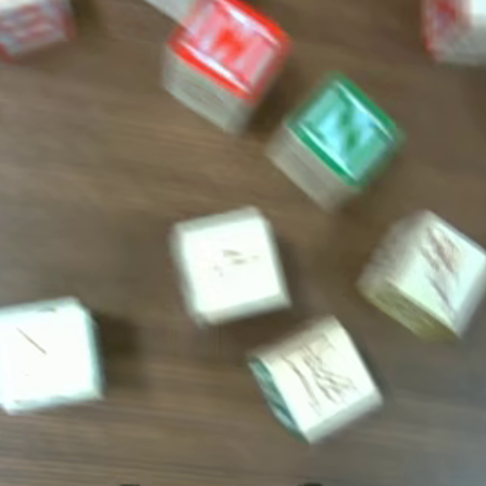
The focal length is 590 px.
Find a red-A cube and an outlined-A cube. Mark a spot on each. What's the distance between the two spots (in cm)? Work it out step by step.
Red-A cube: at (229, 47), depth ≈ 19.9 cm
Outlined-A cube: at (337, 139), depth ≈ 20.4 cm
Difference in the image plane ≈ 4.8 cm
Depth difference = 20.4 − 19.9 = 0.5 cm
Straight-line distance = √(difference in the image plane² + depth difference²) = √(4.8² + 0.5²) = 4.8 cm
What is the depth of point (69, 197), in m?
0.220
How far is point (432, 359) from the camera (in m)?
0.237
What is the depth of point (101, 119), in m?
0.224
